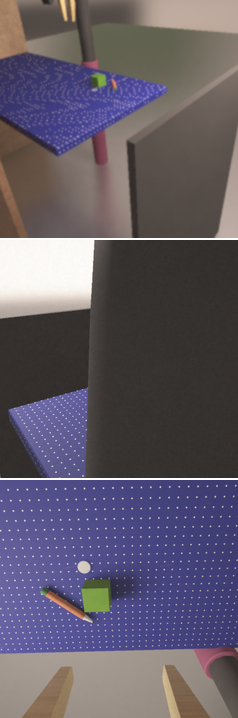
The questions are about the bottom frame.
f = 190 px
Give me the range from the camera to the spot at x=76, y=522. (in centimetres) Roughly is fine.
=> roughly 32 cm
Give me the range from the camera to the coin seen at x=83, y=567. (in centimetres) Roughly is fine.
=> roughly 35 cm
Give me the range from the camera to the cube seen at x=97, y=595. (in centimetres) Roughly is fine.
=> roughly 33 cm
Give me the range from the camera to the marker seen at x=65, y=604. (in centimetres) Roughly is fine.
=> roughly 38 cm
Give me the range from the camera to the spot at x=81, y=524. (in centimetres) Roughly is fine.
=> roughly 32 cm
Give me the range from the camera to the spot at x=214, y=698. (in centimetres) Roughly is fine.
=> roughly 148 cm
